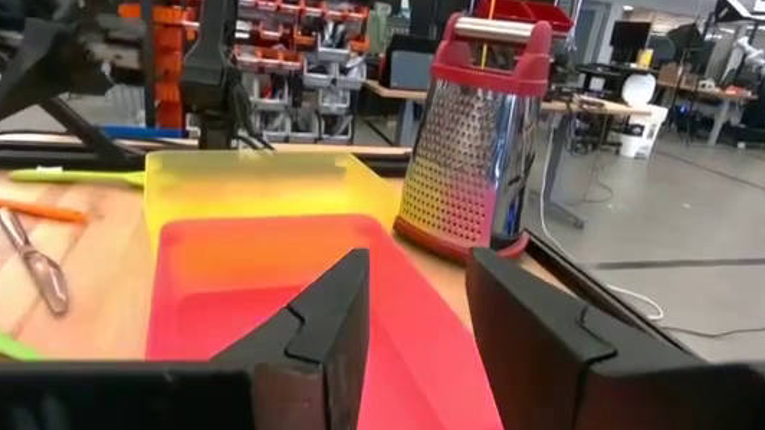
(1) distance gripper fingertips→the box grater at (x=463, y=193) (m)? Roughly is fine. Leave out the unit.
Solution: 0.41
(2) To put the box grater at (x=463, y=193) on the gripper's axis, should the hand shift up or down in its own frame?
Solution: down
